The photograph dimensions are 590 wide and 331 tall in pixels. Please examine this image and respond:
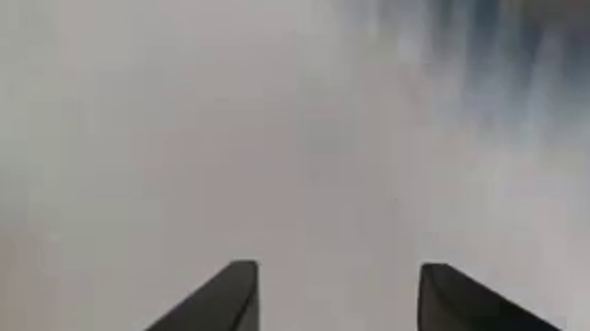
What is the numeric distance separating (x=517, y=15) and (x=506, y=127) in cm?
4.3

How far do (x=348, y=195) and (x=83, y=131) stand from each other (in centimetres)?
11.2

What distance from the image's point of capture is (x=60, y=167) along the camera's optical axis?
28.1 centimetres

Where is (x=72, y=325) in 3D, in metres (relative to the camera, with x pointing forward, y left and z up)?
(0.284, 0.094, -0.068)

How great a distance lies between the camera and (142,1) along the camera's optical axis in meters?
0.276

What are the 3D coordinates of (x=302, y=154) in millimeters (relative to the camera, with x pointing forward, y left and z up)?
(275, -3, 4)

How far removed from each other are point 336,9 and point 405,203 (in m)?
0.081

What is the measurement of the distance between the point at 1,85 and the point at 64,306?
9.7 cm

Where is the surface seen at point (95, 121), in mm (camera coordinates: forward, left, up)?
(279, 82, 18)

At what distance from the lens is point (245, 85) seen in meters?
0.275

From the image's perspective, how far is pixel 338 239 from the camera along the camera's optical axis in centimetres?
27.6

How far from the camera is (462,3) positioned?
26.8 centimetres

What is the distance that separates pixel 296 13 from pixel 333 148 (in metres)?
0.056

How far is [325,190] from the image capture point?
10.84 inches

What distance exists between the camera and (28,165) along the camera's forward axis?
0.282m

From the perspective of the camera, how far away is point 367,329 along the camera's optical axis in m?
0.277

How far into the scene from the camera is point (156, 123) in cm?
27.8

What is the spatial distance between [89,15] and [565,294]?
8.71 inches
